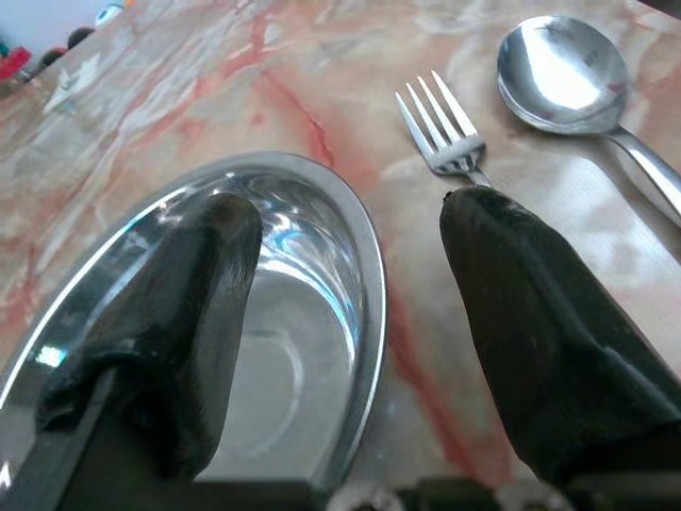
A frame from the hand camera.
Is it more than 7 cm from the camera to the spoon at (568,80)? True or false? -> true
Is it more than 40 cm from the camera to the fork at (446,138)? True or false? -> false
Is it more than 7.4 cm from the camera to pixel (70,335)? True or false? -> true
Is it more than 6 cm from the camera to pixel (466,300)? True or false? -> true
